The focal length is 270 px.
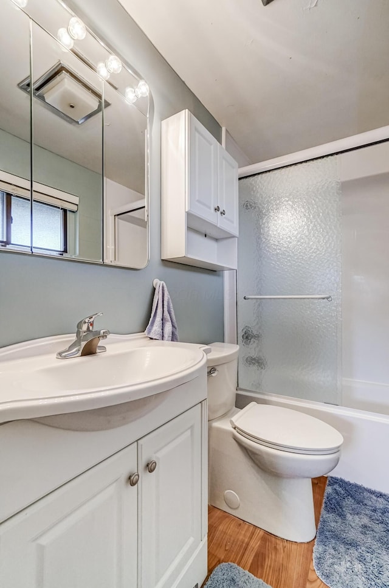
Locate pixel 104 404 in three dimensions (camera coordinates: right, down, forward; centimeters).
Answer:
(-17, 20, 49)

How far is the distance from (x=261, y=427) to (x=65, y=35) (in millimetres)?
1766

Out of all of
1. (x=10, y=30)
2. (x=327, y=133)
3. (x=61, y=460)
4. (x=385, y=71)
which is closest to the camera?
(x=61, y=460)

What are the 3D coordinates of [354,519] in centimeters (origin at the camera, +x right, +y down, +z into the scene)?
(72, 102, 121)

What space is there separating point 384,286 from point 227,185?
5.30 feet

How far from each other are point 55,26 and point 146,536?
5.38ft

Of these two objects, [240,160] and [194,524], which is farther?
[240,160]

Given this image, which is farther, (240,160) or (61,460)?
(240,160)

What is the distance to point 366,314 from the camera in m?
2.30

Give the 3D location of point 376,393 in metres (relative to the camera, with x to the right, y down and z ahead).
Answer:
(1.48, 0.81, 2.17)

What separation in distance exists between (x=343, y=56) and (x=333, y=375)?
5.94ft

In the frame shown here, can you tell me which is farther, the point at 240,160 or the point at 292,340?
the point at 240,160

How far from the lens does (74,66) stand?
3.36 feet

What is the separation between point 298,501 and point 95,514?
97cm

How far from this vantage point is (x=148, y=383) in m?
0.56

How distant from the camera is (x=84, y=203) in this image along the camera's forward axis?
102 cm

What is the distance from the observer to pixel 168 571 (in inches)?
29.5

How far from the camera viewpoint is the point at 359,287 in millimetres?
2330

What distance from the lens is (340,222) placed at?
5.75ft

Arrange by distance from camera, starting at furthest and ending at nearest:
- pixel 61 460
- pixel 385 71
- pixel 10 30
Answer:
pixel 385 71 > pixel 10 30 > pixel 61 460

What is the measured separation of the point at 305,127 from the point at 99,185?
1.71 m

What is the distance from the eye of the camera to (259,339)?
1.94 meters

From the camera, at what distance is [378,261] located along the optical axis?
227cm
